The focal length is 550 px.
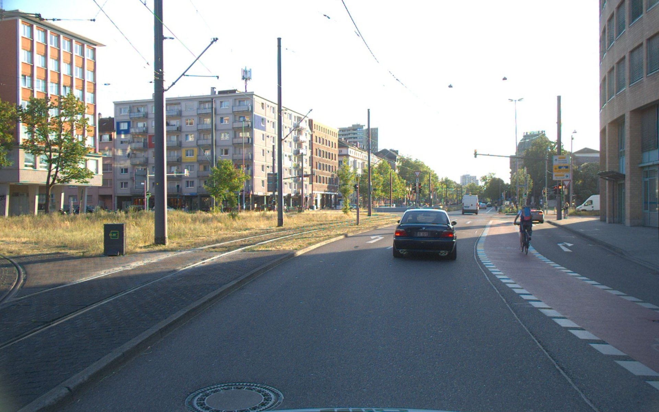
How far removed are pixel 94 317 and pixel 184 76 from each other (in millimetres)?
13477

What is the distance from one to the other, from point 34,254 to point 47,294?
9410mm

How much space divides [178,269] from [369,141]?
4875 centimetres

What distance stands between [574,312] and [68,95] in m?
74.7

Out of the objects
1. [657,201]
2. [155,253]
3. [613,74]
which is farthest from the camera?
[613,74]

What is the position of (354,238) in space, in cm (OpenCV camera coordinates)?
(86, 153, 2475)

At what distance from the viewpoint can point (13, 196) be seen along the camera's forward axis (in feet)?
230

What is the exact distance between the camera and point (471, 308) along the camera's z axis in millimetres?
8438

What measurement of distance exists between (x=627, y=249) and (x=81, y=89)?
232 feet

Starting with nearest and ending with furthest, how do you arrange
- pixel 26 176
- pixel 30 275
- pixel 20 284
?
pixel 20 284, pixel 30 275, pixel 26 176

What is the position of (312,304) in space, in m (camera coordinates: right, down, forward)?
(-0.34, 1.51, 8.63)

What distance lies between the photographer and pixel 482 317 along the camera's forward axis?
7758 millimetres

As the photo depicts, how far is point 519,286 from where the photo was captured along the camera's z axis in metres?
10.8

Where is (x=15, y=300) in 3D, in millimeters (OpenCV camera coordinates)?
(-5174, 1513, 8969)

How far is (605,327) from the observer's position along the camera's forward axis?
7280 millimetres

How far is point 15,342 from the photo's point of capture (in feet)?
20.6

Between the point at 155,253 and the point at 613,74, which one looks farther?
the point at 613,74

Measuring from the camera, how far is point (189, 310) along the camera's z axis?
24.6 feet

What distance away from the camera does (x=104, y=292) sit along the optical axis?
978 centimetres

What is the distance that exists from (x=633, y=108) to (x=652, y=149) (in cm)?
266

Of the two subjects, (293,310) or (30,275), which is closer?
(293,310)

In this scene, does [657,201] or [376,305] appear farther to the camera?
[657,201]

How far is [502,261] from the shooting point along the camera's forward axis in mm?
15931
